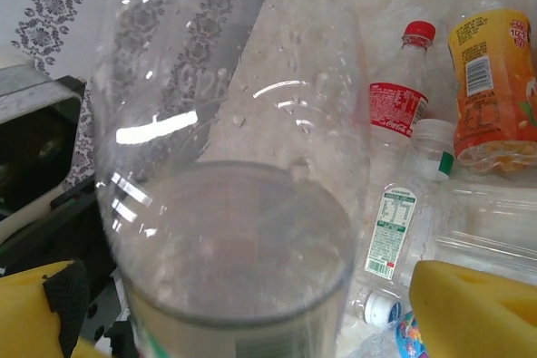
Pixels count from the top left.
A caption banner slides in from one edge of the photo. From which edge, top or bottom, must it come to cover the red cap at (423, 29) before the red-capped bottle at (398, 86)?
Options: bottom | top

top

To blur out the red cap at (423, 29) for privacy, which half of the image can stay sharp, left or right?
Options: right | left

left

